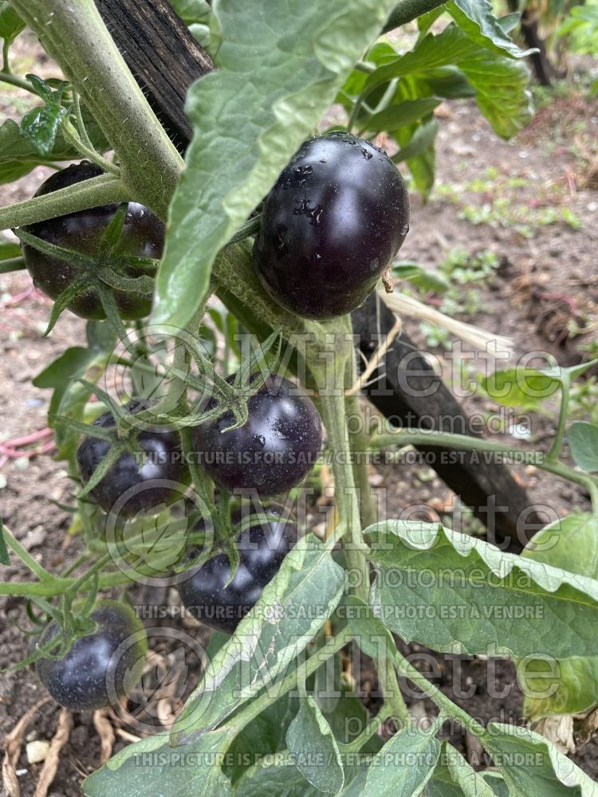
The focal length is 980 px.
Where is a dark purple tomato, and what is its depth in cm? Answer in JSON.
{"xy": [330, 226], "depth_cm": 26.3}
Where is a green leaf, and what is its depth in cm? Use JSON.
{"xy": [265, 637], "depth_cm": 29.1}
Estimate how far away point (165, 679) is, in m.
0.46
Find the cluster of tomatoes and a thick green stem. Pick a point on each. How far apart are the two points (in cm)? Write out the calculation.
Cluster of tomatoes: pixel (282, 423), depth ≈ 30.7 cm
Thick green stem: pixel (343, 451), depth ≈ 32.8 cm
Difference in the image plane ≈ 2.2 cm
Depth difference = 32.8 - 30.7 = 2.1 cm
Straight-line distance = sqrt(difference in the image plane^2 + depth difference^2) = sqrt(2.2^2 + 2.1^2) = 3.0 cm
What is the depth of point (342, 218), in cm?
26.3
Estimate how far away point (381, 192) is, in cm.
26.7
